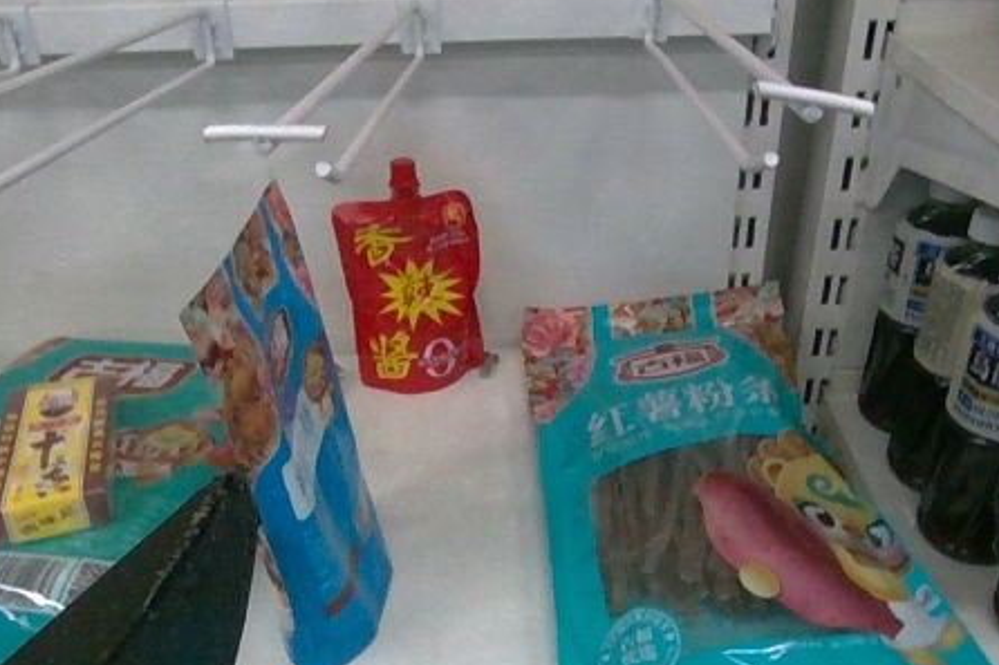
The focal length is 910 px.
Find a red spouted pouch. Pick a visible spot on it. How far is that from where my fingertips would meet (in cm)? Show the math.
Where the fingertips would meet: at (616, 513), depth ≈ 10.0 cm
Red spouted pouch: at (411, 274), depth ≈ 63.6 cm
Forward = object depth - fingertip depth = 63.6 - 10.0 = 53.6 cm
Right of the fingertips ≈ -9.8 cm
Down from the fingertips ≈ -4.7 cm
Distance = √(forward² + right² + down²) = √(53.6² + (-9.8)² + (-4.7)²) = 54.7 cm
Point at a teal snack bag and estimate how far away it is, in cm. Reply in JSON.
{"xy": [742, 534], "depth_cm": 47.0}
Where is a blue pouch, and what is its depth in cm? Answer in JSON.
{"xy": [301, 422], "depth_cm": 42.7}
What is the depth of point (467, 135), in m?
0.638
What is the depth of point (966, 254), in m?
0.578
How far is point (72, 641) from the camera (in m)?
0.072
